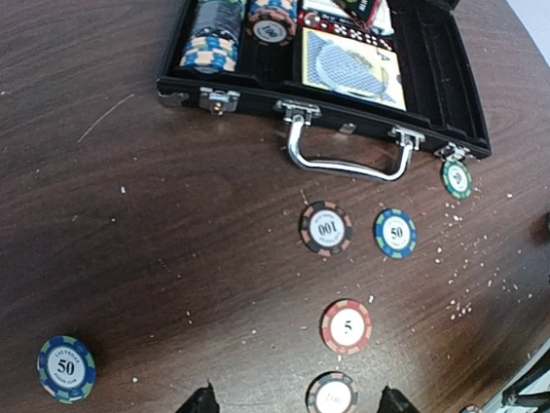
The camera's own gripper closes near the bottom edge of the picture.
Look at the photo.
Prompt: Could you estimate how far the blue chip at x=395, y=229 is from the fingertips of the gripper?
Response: Straight-line range from the fingertips to the blue chip at x=395, y=229: 191 mm.

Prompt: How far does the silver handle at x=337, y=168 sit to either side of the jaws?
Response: To line the gripper up with the silver handle at x=337, y=168, it needs to move 29 mm to the right.

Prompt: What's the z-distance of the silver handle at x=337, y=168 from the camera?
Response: From where the picture was taken, the silver handle at x=337, y=168 is about 243 mm away.

